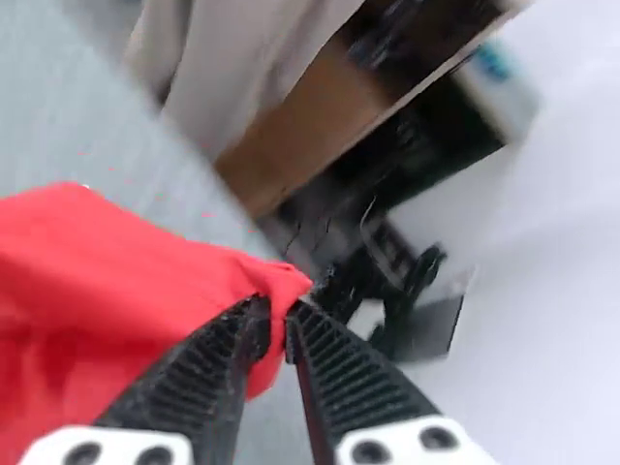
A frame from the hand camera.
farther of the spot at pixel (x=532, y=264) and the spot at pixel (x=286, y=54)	The spot at pixel (x=532, y=264).
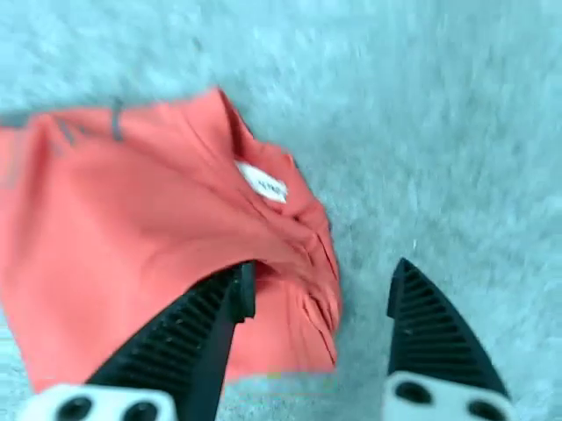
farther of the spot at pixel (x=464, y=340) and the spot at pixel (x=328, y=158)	The spot at pixel (x=328, y=158).
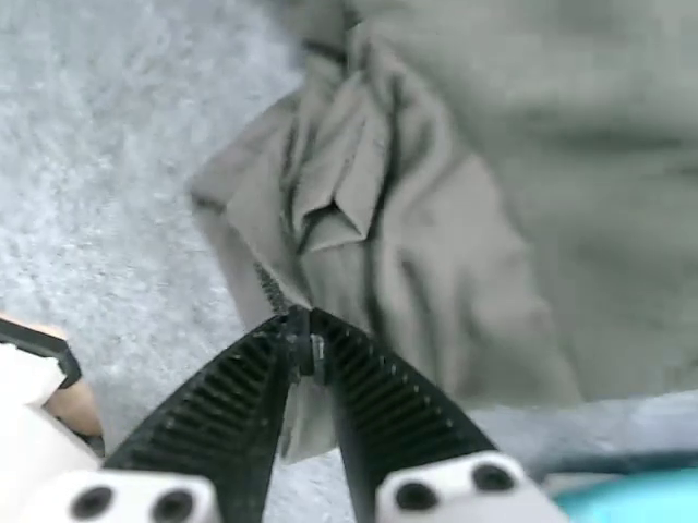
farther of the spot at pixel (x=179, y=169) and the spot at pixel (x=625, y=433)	The spot at pixel (x=625, y=433).
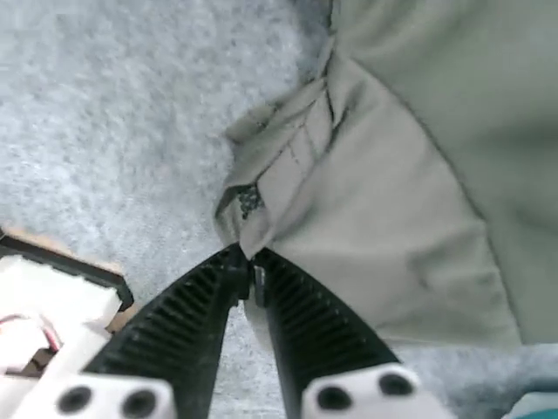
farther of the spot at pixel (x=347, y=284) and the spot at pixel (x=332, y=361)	The spot at pixel (x=347, y=284).
